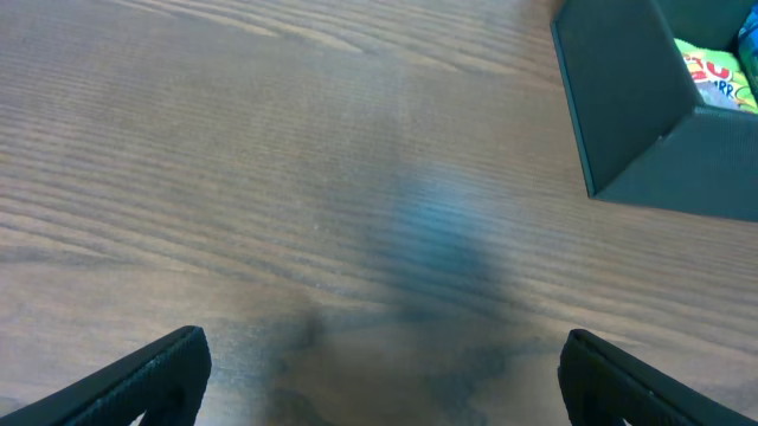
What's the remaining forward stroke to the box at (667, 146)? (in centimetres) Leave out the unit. 12.0
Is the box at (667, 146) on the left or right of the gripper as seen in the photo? right
